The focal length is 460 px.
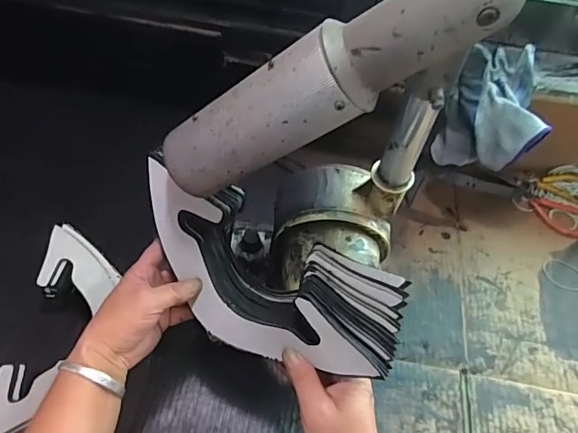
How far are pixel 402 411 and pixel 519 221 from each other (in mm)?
369

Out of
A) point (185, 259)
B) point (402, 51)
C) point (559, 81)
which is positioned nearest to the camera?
point (402, 51)

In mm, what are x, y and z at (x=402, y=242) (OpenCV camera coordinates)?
(168, 39, 700)

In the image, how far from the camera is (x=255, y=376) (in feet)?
1.883

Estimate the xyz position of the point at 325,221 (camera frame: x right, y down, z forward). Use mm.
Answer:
(36, 5, 464)

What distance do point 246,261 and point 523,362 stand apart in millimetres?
379

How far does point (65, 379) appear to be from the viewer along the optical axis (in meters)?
0.375

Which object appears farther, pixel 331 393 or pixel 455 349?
pixel 455 349

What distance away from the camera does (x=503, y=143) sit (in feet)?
1.930

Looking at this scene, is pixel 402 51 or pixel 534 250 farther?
pixel 534 250

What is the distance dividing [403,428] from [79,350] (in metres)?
0.380

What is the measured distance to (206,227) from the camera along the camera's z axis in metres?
0.439

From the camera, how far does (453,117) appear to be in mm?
618

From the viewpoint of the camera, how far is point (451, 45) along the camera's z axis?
268mm

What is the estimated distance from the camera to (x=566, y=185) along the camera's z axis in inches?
30.59

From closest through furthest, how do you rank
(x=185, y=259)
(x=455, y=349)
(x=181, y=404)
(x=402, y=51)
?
(x=402, y=51) < (x=185, y=259) < (x=181, y=404) < (x=455, y=349)

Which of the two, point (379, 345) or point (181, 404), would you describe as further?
point (181, 404)

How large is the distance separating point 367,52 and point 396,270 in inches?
17.34

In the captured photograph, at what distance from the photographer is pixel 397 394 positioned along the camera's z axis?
1.891ft

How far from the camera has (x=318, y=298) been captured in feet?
1.255

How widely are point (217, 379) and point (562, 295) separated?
0.488 meters

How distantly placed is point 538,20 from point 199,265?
0.619 meters

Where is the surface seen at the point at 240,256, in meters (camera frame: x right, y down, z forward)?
(-0.062, 0.050, 0.577)
